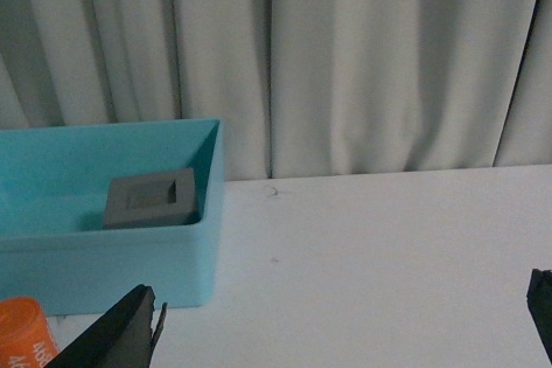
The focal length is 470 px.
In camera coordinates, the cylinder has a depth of thirty-two centimetres.
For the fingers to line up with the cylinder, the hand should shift twenty centimetres to the left.
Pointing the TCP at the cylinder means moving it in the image down.
